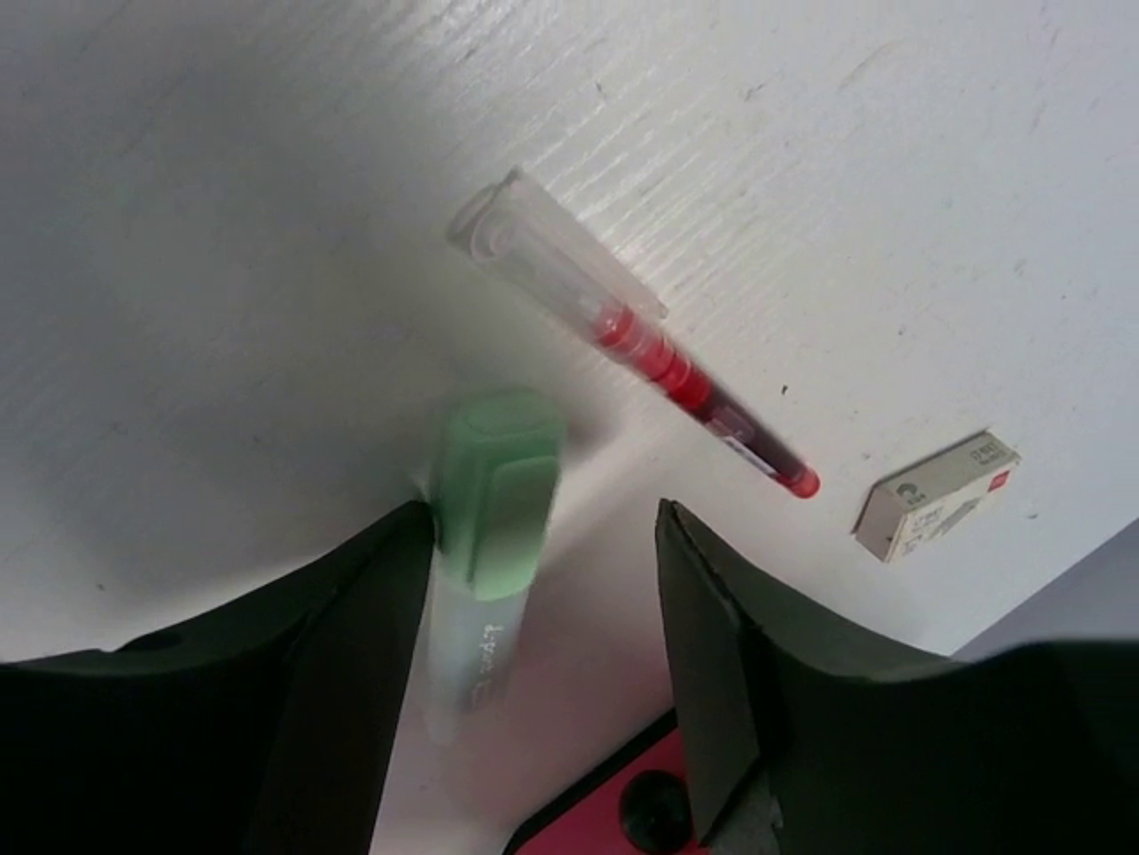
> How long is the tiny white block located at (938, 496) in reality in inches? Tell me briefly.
Around 2.5 inches long.
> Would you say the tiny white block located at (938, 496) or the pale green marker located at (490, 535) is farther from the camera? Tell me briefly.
Probably the tiny white block.
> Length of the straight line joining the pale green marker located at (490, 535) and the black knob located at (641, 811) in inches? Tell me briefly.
Estimated: 7.3 inches.
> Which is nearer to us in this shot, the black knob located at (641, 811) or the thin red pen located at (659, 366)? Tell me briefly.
Closer: the thin red pen
